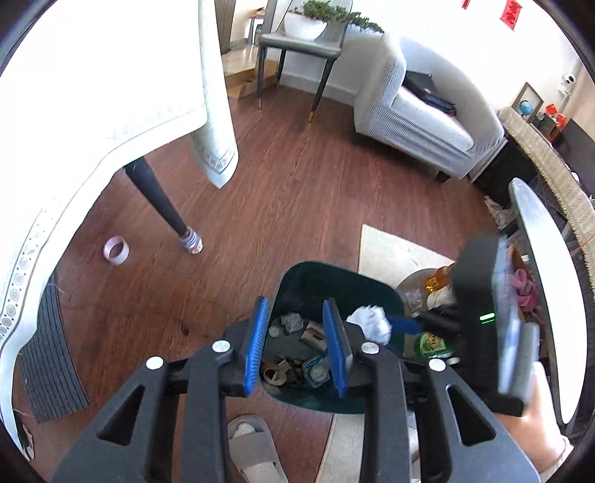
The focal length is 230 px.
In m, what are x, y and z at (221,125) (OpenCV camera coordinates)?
(-0.109, -0.176, 0.289)

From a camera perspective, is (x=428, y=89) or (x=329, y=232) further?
(x=428, y=89)

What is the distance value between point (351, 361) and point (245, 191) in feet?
2.444

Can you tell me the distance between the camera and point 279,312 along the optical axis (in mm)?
557

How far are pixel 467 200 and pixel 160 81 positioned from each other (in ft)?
5.061

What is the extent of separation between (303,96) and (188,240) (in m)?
1.238

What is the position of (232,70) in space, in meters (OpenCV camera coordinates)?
(-0.493, -1.385, 1.354)

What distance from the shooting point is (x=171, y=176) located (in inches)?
28.84

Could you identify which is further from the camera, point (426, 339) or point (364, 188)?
point (364, 188)

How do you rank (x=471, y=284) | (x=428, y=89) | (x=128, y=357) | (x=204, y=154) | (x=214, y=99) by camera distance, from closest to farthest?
(x=471, y=284) < (x=214, y=99) < (x=204, y=154) < (x=128, y=357) < (x=428, y=89)

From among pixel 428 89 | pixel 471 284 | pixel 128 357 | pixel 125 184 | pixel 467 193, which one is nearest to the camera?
pixel 471 284

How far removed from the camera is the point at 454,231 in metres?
0.913

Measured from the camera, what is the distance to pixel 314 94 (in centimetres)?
130.9

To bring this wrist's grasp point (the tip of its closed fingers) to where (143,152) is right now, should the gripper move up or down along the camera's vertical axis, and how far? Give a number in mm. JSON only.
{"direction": "up", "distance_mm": 137}

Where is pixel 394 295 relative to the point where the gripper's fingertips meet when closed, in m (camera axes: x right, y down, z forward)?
(0.168, 0.049, 0.228)

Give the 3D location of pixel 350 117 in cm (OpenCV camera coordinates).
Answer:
(34.1, -79.8, 122.3)

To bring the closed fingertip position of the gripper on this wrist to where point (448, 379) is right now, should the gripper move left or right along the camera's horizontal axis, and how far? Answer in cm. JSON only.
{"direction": "right", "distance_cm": 5.4}

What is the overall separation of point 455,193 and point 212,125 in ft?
4.467

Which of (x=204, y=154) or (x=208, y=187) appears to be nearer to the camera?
(x=204, y=154)

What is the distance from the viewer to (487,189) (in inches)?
47.73

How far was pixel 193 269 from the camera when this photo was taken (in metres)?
0.588

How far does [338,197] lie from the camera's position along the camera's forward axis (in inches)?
32.79

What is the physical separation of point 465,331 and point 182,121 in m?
0.311

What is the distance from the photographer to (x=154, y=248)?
0.589 meters

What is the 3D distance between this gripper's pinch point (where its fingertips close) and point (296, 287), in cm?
29.9

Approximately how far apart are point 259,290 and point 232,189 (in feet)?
1.212

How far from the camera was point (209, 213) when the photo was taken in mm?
687
